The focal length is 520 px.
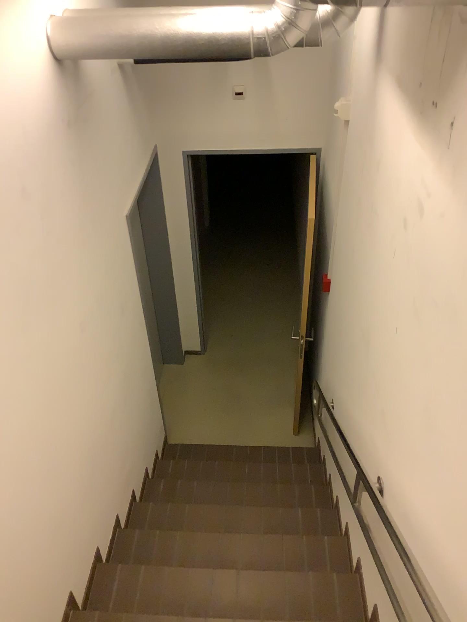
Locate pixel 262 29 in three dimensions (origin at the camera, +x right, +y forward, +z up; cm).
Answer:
(10, 170, 90)

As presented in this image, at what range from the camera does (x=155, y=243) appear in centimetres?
422

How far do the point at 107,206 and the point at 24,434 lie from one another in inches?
51.6

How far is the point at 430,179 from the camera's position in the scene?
1.34 metres

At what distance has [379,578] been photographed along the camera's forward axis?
184 centimetres

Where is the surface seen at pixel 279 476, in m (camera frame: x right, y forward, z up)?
(0.31, 3.44, -1.15)

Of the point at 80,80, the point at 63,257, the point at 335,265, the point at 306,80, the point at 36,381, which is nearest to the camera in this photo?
the point at 36,381

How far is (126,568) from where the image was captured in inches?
93.7

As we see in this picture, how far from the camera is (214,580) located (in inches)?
90.1

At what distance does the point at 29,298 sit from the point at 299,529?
6.18ft

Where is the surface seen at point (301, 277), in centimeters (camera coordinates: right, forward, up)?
(48, 362, 19)

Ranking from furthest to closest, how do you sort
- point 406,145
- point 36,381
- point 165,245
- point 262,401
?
point 262,401, point 165,245, point 36,381, point 406,145

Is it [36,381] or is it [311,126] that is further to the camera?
[311,126]

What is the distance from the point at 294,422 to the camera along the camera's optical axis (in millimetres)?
4320

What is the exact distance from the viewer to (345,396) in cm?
274

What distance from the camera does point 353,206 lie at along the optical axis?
2469mm

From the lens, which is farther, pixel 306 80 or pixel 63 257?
pixel 306 80

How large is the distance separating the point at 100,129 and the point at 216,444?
2575 mm

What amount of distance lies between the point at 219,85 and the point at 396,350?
2.46 meters

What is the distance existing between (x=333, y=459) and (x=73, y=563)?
1.51 m

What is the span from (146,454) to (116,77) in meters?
2.34

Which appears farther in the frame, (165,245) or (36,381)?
(165,245)

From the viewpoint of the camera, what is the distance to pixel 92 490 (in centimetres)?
232
